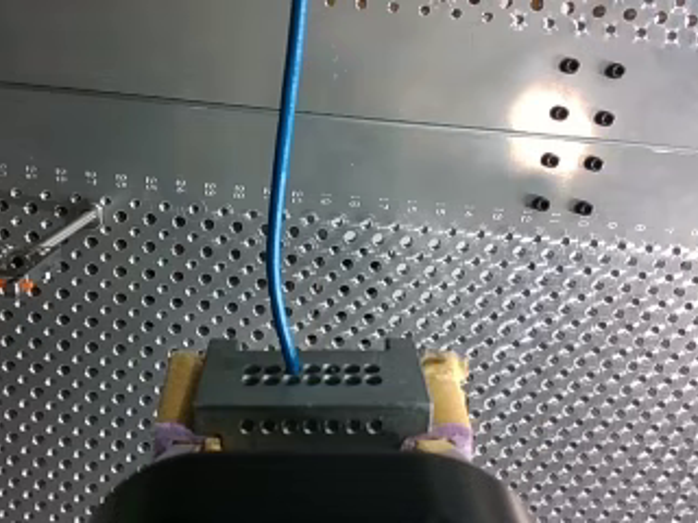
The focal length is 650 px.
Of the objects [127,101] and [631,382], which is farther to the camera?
[631,382]

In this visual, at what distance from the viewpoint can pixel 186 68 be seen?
422 mm

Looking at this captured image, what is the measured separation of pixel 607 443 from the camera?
52.2 centimetres

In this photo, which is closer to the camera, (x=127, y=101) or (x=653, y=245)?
(x=127, y=101)

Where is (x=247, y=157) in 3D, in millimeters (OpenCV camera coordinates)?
(-68, -70, 441)

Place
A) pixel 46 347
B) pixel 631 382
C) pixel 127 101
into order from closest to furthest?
1. pixel 127 101
2. pixel 46 347
3. pixel 631 382

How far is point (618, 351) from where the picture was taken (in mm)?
503

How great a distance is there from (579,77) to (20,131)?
1.205 feet

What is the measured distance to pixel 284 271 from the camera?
46.5 centimetres

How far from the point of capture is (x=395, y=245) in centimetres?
46.6

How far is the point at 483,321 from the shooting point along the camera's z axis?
48.7 cm

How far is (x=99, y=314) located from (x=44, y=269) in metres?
0.152

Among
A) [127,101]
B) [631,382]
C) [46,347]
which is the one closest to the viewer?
[127,101]

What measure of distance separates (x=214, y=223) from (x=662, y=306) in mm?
328

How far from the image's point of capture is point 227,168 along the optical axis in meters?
0.442

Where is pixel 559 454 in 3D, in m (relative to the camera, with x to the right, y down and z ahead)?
(0.164, 0.151, 0.525)

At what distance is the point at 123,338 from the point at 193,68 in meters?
0.198

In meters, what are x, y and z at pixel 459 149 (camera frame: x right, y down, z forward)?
(0.074, -0.075, 0.450)

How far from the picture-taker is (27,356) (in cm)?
46.8

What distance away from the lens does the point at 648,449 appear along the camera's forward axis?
0.527m

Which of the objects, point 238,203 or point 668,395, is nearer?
point 238,203

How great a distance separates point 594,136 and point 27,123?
0.376 metres

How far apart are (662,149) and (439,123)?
0.152 meters
